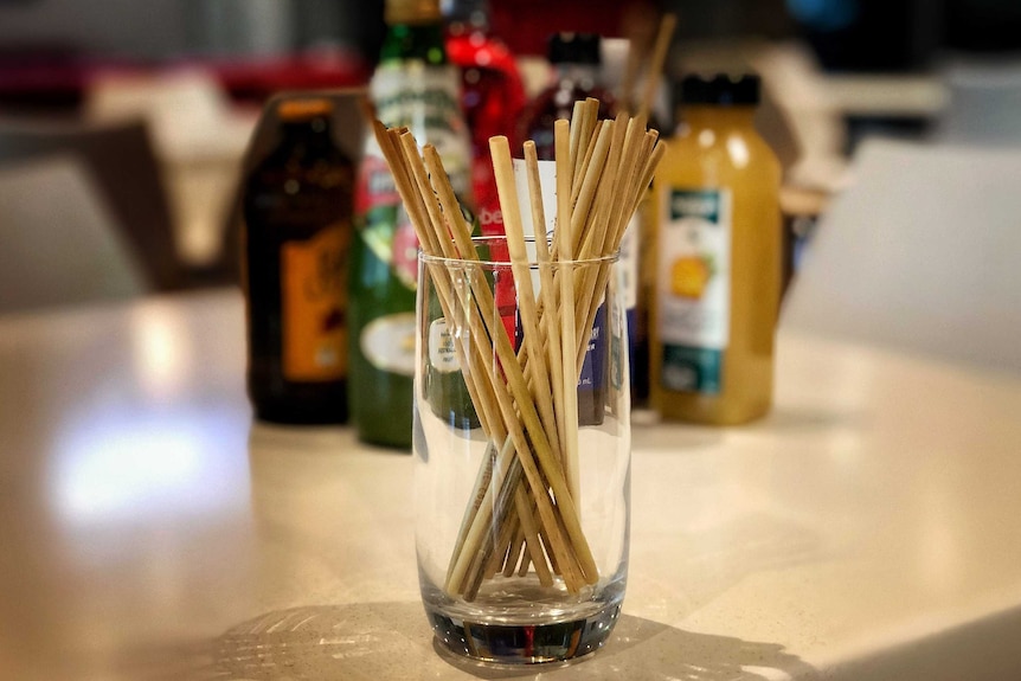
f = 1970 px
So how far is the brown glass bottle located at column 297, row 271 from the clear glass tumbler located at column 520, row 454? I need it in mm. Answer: Just about 337 millimeters.
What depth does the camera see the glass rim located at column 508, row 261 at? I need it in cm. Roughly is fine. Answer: About 70 centimeters.
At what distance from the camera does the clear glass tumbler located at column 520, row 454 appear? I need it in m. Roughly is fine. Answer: 0.68 meters or so.
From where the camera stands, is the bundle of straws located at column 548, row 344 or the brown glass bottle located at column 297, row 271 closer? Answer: The bundle of straws is closer.
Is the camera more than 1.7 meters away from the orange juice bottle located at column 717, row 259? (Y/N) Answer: N
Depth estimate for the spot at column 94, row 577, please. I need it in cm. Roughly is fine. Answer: Depth: 80 centimeters.
